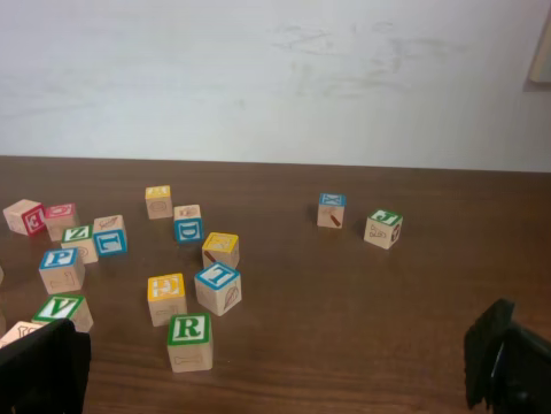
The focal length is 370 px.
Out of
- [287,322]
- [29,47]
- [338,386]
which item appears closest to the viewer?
[338,386]

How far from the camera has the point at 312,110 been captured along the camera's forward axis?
581 millimetres

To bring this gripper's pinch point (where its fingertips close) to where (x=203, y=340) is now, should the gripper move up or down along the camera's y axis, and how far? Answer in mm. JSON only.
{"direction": "down", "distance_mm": 63}

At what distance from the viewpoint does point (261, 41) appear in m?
0.535

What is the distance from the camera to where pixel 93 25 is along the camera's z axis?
535 mm

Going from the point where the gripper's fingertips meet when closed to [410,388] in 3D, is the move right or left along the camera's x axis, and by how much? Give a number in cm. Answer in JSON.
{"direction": "right", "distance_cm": 10.2}

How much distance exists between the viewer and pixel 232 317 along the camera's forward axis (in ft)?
1.078

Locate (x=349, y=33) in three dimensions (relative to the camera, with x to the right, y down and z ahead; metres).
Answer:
(0.104, -0.242, 0.524)

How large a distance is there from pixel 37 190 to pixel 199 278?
0.363m

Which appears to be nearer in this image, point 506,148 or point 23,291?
point 23,291

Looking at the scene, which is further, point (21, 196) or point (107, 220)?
point (21, 196)

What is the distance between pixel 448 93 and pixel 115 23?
0.500m

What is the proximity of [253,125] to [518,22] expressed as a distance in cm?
39.0

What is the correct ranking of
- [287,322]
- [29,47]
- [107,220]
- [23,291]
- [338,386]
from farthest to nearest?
[29,47]
[107,220]
[23,291]
[287,322]
[338,386]

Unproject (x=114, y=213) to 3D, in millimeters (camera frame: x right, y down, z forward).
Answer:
(-212, 8, 481)

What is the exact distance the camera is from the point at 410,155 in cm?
61.0

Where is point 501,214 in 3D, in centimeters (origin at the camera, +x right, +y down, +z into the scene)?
(29.4, 1.0, 49.5)

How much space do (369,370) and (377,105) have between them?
1.341 feet

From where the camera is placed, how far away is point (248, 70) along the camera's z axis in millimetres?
556

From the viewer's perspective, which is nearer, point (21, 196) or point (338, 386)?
point (338, 386)

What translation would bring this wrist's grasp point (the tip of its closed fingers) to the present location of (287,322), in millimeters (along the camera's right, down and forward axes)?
(14, 66, 230)

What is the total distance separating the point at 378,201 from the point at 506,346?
0.450 metres

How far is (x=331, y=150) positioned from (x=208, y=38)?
254 mm

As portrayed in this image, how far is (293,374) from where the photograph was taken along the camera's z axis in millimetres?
281

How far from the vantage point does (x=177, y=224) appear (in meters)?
0.412

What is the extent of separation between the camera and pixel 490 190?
555 mm

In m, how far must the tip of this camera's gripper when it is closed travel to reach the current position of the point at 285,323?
0.239
